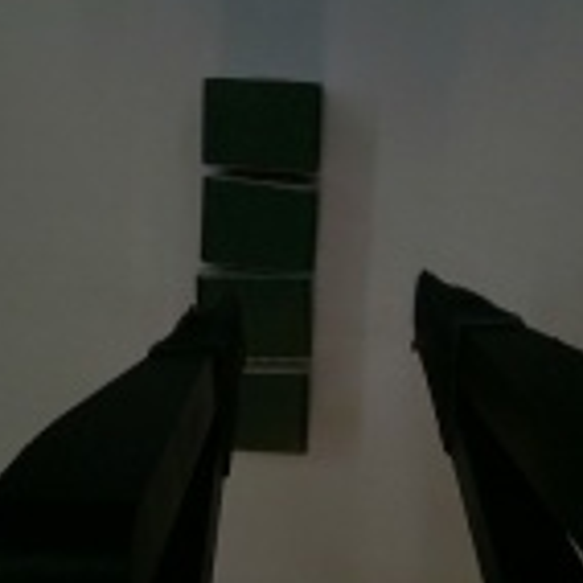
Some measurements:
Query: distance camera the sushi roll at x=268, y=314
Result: around 24.0 cm
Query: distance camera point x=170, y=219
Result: around 26.2 cm
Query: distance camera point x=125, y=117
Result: around 25.9 cm
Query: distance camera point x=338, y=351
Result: around 26.2 cm
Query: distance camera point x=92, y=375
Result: around 27.3 cm
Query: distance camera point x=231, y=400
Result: around 13.5 cm
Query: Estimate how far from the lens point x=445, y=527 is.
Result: around 26.6 cm
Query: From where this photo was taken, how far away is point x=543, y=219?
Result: around 24.7 cm
